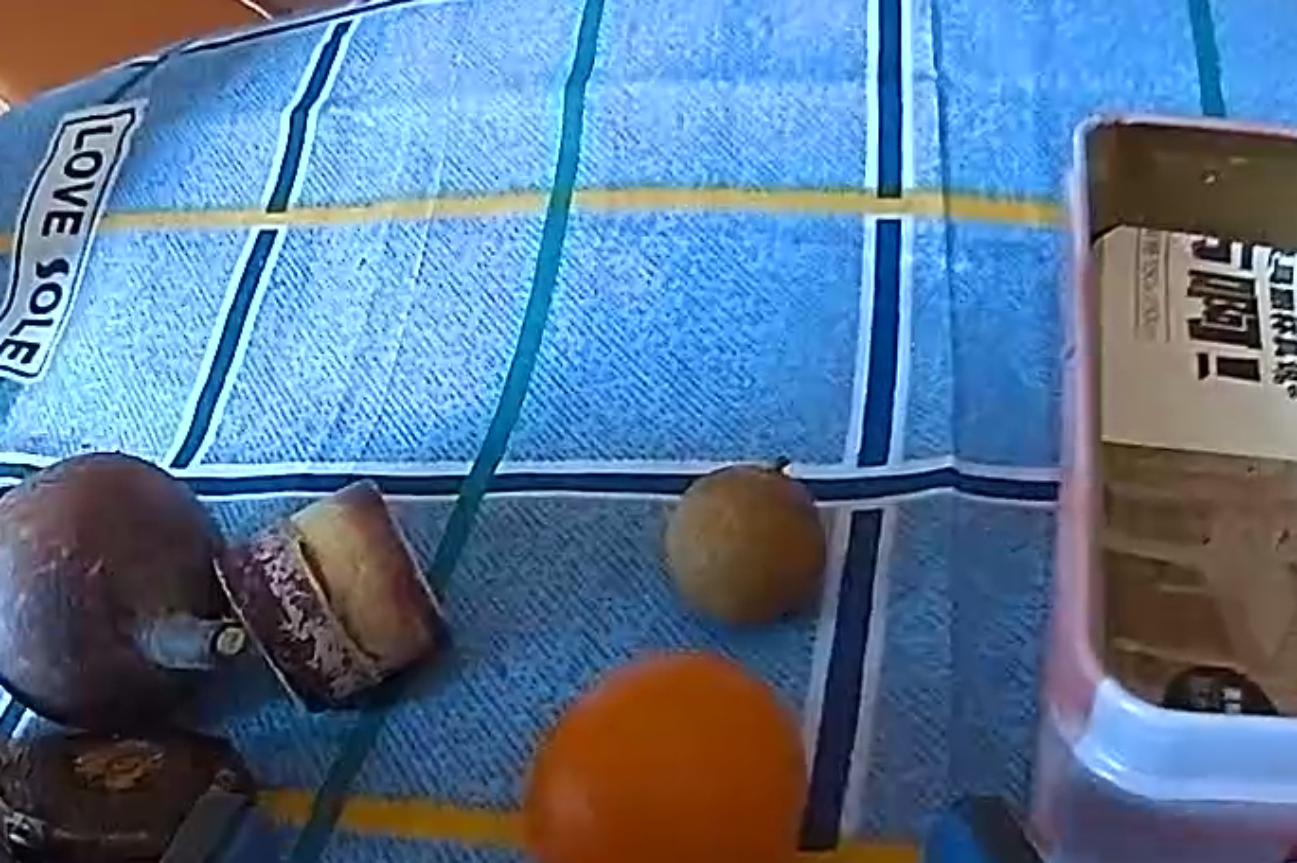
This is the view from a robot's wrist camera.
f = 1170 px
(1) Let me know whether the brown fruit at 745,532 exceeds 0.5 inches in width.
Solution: Yes
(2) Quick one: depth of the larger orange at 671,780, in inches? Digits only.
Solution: 5.6
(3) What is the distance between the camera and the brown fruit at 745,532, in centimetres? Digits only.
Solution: 18.6
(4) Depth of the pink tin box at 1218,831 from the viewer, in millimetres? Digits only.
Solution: 115
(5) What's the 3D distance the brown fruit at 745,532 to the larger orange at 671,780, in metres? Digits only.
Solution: 0.055
